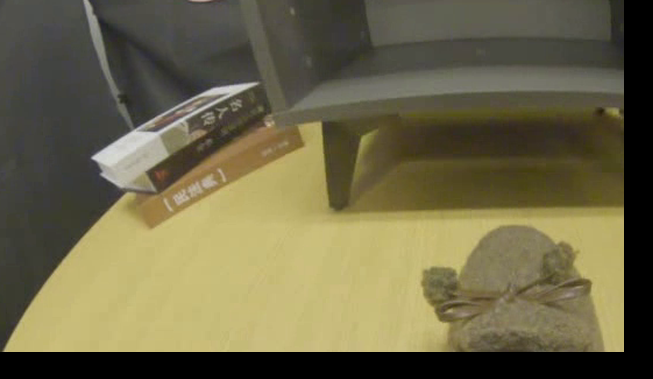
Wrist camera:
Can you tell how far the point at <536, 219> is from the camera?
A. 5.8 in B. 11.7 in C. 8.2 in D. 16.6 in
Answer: B.
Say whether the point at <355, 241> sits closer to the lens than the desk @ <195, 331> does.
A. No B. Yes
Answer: A.
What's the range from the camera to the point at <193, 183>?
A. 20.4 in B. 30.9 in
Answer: A.
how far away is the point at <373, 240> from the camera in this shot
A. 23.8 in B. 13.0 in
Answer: B.
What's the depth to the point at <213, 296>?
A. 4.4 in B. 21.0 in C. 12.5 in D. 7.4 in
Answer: C.
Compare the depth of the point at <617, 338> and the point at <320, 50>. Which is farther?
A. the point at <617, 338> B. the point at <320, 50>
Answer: B.
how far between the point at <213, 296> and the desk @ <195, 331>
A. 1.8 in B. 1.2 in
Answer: A.
